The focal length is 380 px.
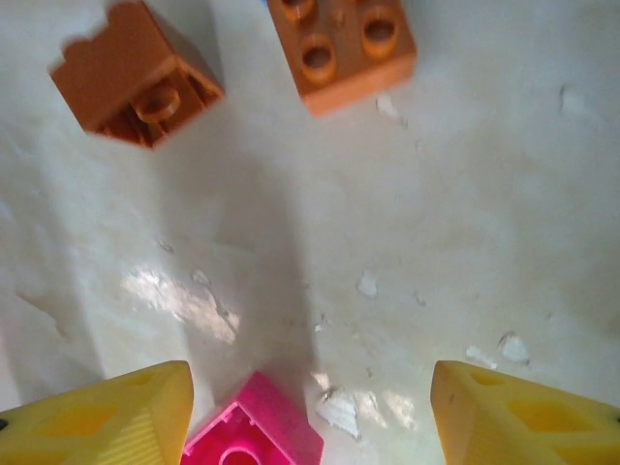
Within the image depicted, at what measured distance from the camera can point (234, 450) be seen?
0.111 meters

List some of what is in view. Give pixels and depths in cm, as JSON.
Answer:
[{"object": "pink lego", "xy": [254, 433], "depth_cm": 11.3}]

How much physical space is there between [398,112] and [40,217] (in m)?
0.130

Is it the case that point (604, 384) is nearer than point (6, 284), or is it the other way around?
point (604, 384)

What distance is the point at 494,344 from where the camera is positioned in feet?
0.375

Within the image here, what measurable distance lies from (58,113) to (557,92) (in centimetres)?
16.0

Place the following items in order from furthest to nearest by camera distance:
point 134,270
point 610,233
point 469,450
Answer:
point 134,270, point 610,233, point 469,450

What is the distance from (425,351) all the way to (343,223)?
4.7 cm

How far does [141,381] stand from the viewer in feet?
0.258

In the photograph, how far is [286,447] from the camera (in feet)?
0.343

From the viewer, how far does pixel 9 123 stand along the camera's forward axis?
0.136m

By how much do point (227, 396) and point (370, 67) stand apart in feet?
0.367

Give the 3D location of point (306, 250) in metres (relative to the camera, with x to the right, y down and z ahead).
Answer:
(-0.001, 0.004, 0.122)

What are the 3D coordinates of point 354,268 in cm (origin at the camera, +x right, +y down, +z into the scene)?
(1.4, 1.0, 11.9)

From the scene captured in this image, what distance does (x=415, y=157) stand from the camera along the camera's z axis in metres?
0.114

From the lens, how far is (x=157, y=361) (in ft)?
0.436

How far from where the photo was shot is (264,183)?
12.2 cm
